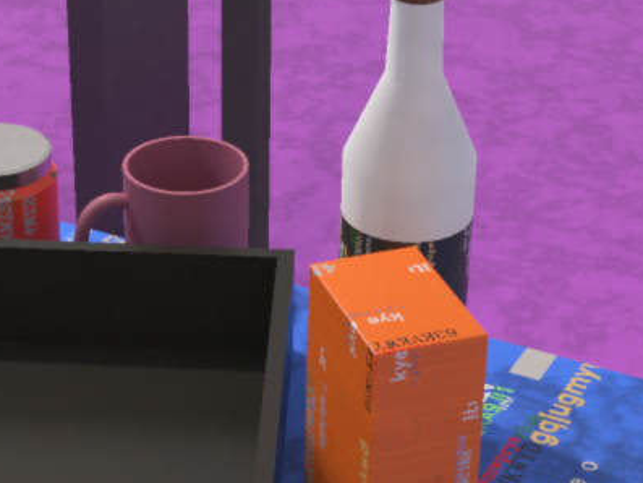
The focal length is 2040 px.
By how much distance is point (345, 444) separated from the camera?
1077 millimetres

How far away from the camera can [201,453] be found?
122.2cm

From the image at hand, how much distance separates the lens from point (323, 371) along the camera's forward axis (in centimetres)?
109.4

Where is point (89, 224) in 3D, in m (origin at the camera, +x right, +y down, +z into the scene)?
(-0.151, -0.011, 1.323)

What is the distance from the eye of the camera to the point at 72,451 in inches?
48.02

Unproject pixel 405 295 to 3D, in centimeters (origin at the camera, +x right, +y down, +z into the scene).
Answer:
(4.4, 2.8, 106.1)

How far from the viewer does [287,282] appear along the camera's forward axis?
125.7 cm

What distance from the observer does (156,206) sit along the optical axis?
1309 mm

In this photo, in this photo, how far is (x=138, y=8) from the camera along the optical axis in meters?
2.93

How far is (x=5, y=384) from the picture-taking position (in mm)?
1280

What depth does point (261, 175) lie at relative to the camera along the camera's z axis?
255.9cm
